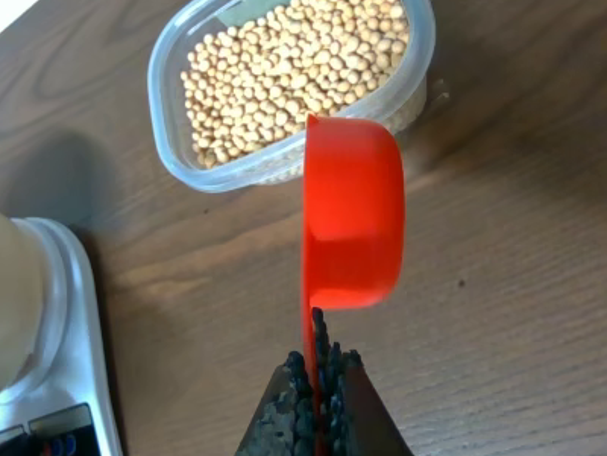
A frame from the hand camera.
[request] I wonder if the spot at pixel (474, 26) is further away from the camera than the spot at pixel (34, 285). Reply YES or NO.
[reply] NO.
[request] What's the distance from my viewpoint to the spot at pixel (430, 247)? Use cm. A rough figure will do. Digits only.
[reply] 27
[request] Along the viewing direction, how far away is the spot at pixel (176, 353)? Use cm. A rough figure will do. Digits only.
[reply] 34
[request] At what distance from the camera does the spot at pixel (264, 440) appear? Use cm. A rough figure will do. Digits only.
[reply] 7
